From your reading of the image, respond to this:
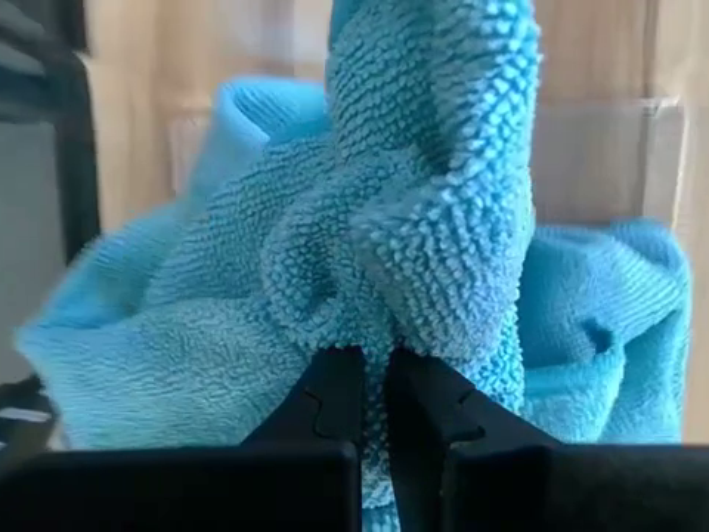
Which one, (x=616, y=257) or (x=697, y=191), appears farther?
(x=697, y=191)

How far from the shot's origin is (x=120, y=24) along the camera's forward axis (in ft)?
0.654

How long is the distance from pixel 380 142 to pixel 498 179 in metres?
0.025

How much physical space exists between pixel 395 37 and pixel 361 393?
67mm

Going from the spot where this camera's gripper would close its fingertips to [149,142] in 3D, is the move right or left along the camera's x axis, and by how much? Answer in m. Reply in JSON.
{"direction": "left", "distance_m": 0.095}

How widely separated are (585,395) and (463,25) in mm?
96

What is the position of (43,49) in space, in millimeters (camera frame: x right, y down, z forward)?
(-139, -97, 207)

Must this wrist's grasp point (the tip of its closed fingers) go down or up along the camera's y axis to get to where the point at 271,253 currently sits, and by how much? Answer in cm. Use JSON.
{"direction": "up", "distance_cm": 2.1}

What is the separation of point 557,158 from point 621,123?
0.024 metres

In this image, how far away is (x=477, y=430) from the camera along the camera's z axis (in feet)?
0.208

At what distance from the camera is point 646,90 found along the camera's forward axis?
0.171 metres

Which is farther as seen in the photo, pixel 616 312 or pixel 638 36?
pixel 638 36

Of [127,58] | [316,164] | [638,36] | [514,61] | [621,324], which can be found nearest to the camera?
[514,61]

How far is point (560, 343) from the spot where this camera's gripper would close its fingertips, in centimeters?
5.6

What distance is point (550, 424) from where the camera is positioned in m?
0.124

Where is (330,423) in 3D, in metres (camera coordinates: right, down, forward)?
(-0.003, 0.021, 0.064)

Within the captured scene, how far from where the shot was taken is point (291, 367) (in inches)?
4.10

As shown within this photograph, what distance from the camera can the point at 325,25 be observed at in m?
0.184

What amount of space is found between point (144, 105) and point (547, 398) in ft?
0.628

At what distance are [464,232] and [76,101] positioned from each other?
0.201 m

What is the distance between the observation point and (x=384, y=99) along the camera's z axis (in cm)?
9.6

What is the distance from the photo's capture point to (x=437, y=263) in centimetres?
8.7

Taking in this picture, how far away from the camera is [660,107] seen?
0.171m

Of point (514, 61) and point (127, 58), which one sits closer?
point (514, 61)

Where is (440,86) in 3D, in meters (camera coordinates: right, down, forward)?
(0.016, -0.034, 0.090)

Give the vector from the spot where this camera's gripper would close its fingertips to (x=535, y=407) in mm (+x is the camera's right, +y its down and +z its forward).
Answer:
(40, 17, 14)

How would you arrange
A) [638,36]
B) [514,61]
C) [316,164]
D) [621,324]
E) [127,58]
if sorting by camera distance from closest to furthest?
[514,61], [316,164], [621,324], [638,36], [127,58]
